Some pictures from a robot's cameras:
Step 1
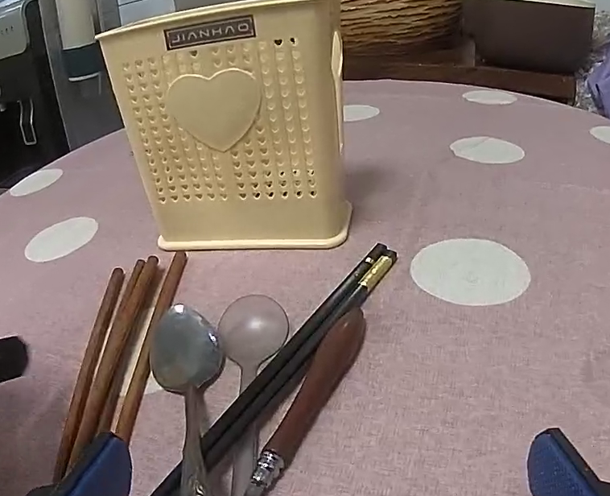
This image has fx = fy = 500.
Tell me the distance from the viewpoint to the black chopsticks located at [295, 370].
about 21.7 cm

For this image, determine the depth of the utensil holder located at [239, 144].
about 28.8 cm

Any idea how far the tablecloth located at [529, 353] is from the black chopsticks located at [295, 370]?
about 11.1 cm

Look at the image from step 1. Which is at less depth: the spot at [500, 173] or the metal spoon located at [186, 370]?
the metal spoon located at [186, 370]

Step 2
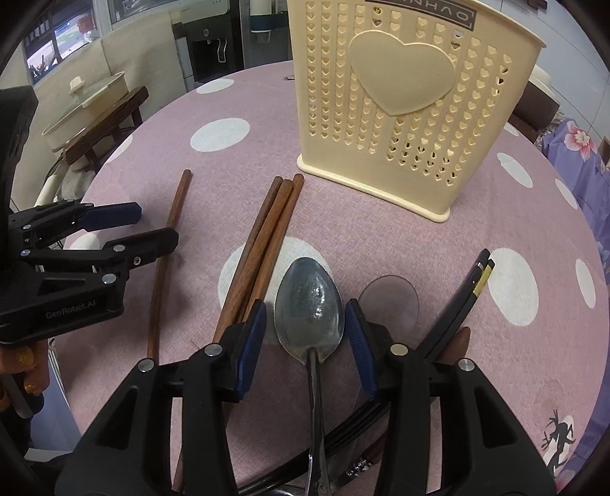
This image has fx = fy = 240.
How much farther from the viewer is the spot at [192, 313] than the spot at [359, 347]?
about 3.7 cm

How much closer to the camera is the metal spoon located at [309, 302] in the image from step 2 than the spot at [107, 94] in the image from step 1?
91.2 cm

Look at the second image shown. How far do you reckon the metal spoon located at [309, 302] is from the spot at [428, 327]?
about 7.4 cm

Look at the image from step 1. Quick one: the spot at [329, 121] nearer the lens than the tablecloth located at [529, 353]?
no

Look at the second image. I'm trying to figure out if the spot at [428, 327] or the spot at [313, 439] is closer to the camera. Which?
the spot at [313, 439]

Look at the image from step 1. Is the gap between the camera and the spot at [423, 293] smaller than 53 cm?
yes

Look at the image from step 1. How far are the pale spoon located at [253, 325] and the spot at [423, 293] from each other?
about 9.4 cm

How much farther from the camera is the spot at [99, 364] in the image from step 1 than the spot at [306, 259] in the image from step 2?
11.3 cm

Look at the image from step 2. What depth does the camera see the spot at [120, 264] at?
about 9.2 cm

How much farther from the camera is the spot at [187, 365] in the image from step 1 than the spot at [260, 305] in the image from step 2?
11.6 cm

